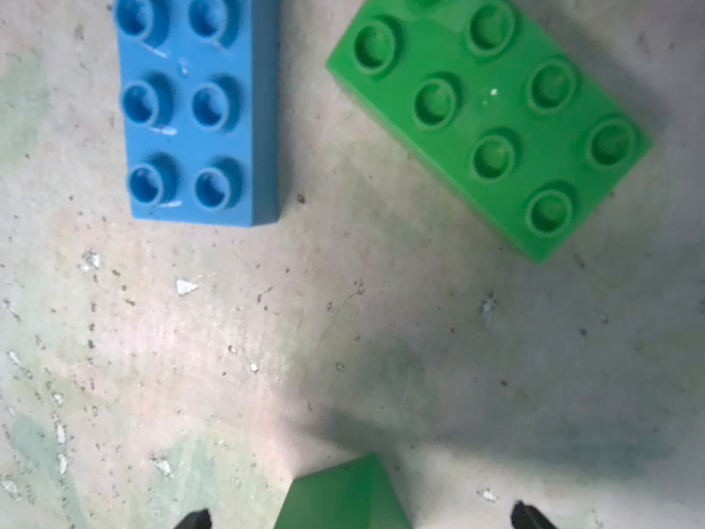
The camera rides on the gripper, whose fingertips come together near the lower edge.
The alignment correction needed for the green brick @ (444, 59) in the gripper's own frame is 1.9 centimetres right and 9.4 centimetres up.
